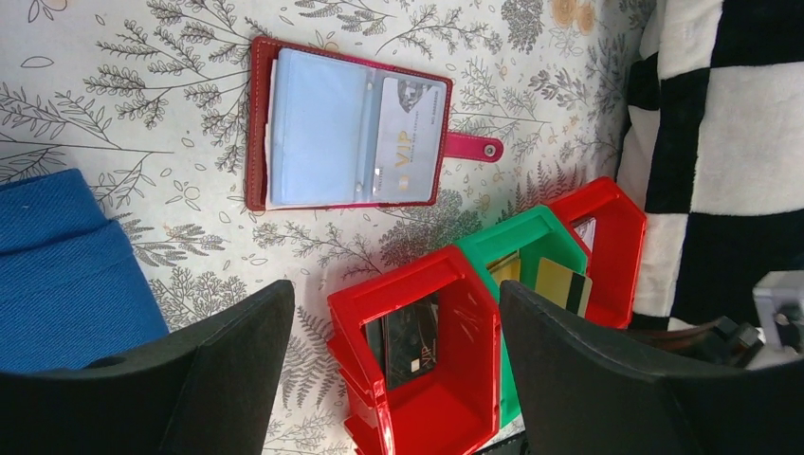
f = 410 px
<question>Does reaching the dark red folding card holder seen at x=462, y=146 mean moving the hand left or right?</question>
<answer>right</answer>
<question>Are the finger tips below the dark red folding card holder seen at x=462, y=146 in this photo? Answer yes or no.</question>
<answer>yes</answer>
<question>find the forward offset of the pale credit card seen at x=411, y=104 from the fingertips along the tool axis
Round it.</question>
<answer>19 centimetres</answer>
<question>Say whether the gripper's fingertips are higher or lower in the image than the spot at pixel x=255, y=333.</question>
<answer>higher</answer>
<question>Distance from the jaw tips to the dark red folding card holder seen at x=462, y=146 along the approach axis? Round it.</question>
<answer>20 centimetres</answer>
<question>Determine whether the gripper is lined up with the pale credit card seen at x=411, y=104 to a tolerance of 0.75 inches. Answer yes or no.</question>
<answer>no</answer>
